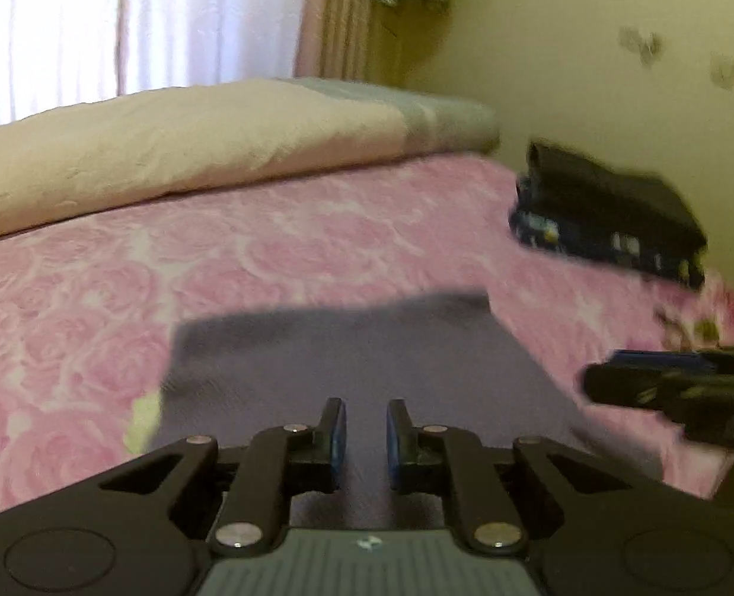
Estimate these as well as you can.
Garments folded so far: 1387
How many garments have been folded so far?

So far, 1387 garments have been folded.

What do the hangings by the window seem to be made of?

They seem to be made of fabric.

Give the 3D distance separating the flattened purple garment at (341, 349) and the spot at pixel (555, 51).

1862 millimetres.

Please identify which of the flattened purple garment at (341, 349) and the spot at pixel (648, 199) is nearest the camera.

The flattened purple garment at (341, 349).

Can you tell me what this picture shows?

A gripper with two black jaws faces a dark greyish-purple cloth spread on a bed with a pink rose-patterned cover, with a rolled cream bedding bundle and a dark folded stack further back.

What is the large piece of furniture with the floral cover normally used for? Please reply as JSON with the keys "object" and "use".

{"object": "bed", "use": "sleeping or resting"}

